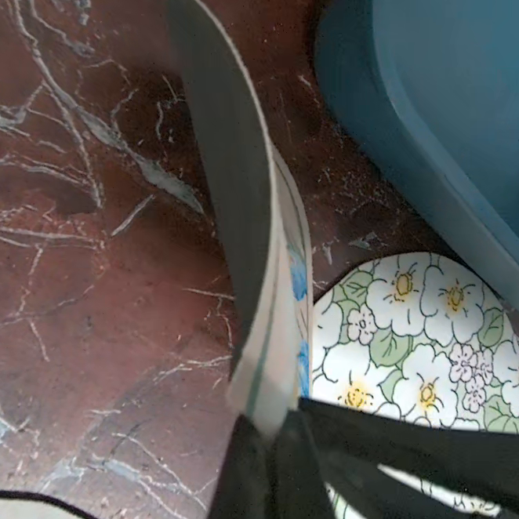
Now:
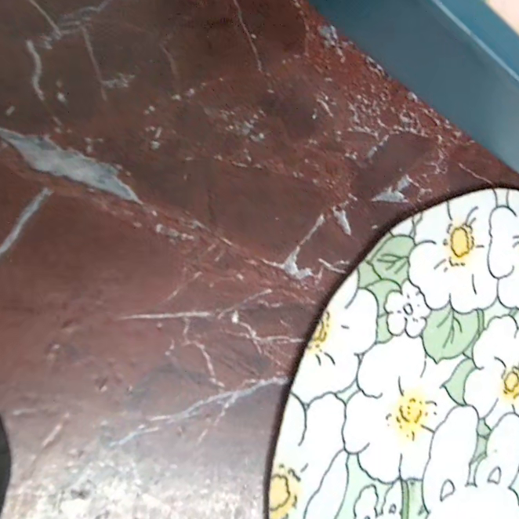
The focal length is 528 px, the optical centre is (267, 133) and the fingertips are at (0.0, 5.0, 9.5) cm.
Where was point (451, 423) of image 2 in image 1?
[381, 413]
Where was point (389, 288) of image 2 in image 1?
[351, 306]
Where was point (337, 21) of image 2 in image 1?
[343, 122]
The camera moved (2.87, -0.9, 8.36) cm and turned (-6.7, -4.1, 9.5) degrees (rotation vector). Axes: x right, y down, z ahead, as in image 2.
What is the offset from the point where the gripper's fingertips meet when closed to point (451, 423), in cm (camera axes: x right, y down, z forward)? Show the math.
In image 1: (381, 413)
Lens distortion: small
With the camera's turn undone = (381, 413) rotated by (6.7, 4.1, -9.5) degrees = (453, 319)
Parallax in y = 319 - 423 = -104 px
Pixels from centre = 319 - 133 = 186 px
Depth = (focal length * move down - pixels from centre * move ahead) / parallax = (528 * (-0.9) - 186 * 8.36) / (-104) = (-475.2 - 1554.96) / (-104) = -2030.16 / (-104) = 19.5 cm
Right of the camera: about 6.7 cm
Down from the camera: about 10.1 cm
From the fingertips = (right, down, depth) - fingertips = (6.7, 10.1, 19.5) - (0.0, 5.0, 9.5) = (6.7, 5.1, 10.0) cm
If I closed now, would that point be between the fingertips? no
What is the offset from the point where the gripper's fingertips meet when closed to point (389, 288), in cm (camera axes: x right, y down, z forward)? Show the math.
In image 1: (351, 306)
Lens distortion: small
With the camera's turn undone = (351, 306) rotated by (6.7, 4.1, -9.5) degrees = (409, 223)
Parallax in y = 223 - 288 = -65 px
Pixels from centre = 223 - 133 = 90 px
Depth = (focal length * move down - pixels from centre * move ahead) / parallax = (528 * (-0.9) - 90 * 8.36) / (-65) = (-475.2 - 752.4) / (-65) = -1227.6 / (-65) = 18.9 cm
Right of the camera: about 4.4 cm
Down from the camera: about 5.2 cm
From the fingertips = (right, down, depth) - fingertips = (4.4, 5.2, 18.9) - (0.0, 5.0, 9.5) = (4.4, 0.2, 9.4) cm
If I closed now, would that point be between the fingertips? no
